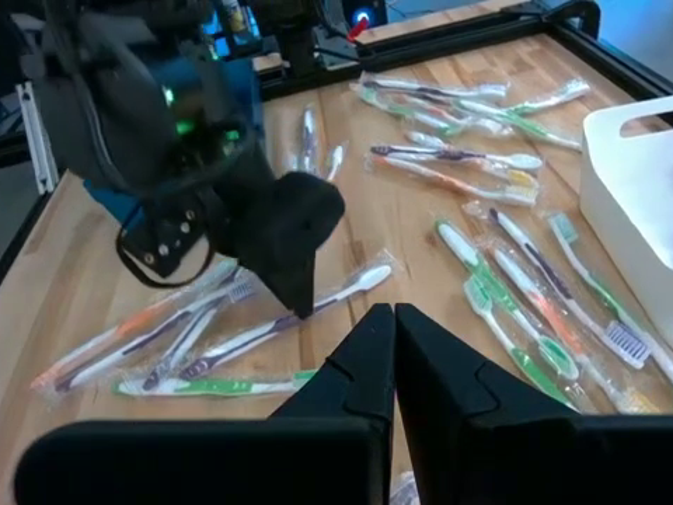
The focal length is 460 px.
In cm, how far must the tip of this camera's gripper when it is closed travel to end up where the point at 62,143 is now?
19.8

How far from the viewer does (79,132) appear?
218 mm

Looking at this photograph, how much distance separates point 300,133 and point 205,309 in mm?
292

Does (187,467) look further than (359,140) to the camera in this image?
No

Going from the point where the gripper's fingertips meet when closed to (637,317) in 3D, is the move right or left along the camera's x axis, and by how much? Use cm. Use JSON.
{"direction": "right", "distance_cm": 19.2}

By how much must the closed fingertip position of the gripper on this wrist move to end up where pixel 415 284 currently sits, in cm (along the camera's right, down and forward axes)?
(5.0, 0.8, 26.5)

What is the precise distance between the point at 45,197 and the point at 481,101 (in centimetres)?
57.3

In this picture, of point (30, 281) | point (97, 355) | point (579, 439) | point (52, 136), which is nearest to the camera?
point (579, 439)

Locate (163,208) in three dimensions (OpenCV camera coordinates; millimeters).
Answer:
(-103, -26, 277)

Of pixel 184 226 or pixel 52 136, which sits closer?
pixel 52 136

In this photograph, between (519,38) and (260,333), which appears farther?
(519,38)

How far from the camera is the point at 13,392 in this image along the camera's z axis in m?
0.38

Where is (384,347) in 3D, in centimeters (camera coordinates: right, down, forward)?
(0.9, 1.7, 8.0)

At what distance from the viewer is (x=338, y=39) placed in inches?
27.88

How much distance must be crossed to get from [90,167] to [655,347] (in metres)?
0.34

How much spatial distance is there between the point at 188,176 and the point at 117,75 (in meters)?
0.06

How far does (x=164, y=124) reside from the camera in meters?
0.21

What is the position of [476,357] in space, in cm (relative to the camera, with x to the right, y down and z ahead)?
(2.4, 1.8, 7.6)

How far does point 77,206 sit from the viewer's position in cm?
57.9

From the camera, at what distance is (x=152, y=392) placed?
1.139 ft

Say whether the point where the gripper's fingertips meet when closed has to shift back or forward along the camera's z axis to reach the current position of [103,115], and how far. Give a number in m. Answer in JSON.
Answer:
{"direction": "forward", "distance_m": 0.107}

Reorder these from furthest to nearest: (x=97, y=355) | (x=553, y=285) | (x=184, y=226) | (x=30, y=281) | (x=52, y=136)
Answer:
(x=30, y=281) > (x=97, y=355) > (x=553, y=285) > (x=184, y=226) > (x=52, y=136)

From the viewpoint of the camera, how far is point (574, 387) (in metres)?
0.28

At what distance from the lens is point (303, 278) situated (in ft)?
1.10

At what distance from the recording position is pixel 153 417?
337 millimetres

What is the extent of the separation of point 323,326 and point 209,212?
131 mm

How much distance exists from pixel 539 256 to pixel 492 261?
0.04 m
